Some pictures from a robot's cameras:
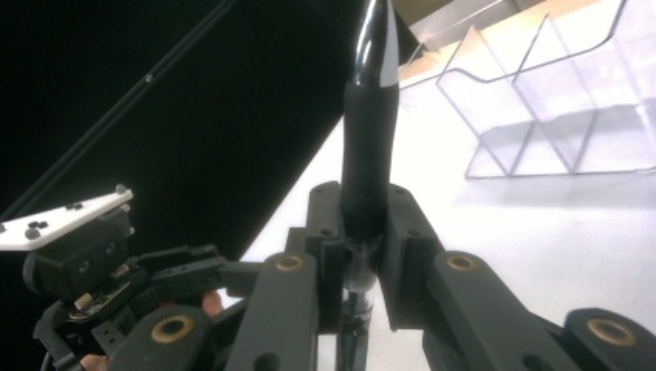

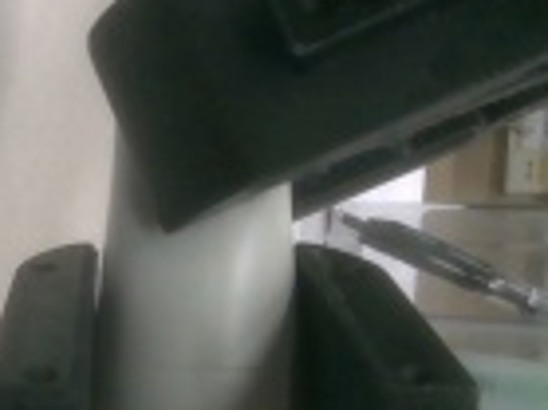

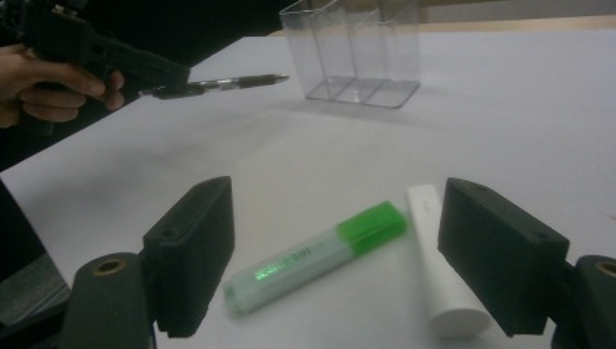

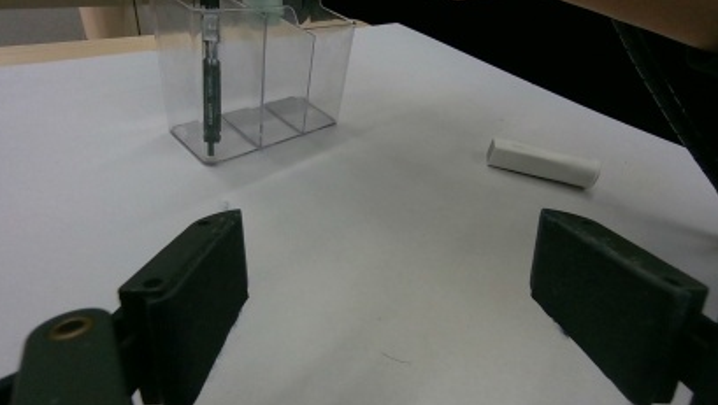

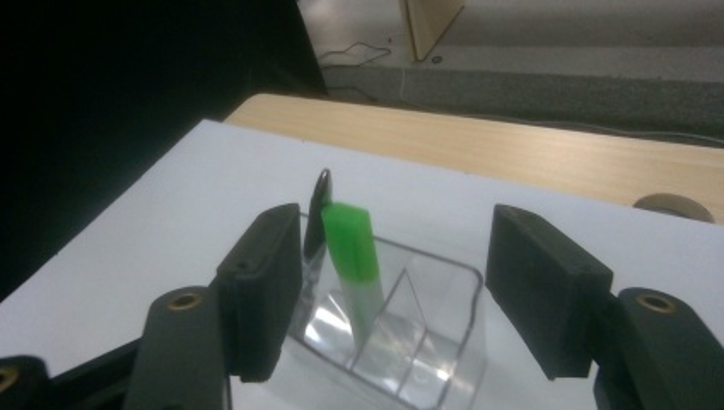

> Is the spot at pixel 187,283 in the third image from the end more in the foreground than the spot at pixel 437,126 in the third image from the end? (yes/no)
yes
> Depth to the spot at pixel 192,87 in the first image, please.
121.8cm
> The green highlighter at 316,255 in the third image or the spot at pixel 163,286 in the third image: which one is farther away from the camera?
the green highlighter at 316,255 in the third image
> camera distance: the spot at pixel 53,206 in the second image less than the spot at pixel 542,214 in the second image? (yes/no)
yes
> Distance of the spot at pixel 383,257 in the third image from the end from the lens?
19.8cm
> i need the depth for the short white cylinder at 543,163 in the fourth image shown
31.8cm
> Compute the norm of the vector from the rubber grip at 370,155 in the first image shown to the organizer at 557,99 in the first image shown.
14.9cm
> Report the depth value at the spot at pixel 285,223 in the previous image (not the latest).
23.4cm
